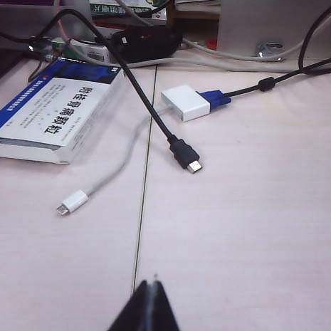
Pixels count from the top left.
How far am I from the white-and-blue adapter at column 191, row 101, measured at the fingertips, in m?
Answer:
It's 0.325 m.
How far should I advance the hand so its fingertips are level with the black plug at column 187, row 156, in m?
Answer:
About 0.218 m, forward only.
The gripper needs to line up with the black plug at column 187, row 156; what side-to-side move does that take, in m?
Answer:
0.012 m right.
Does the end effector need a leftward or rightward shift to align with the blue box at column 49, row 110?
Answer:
Hmm, left.
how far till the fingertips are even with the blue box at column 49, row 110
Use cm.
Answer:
Around 27.7 cm forward.
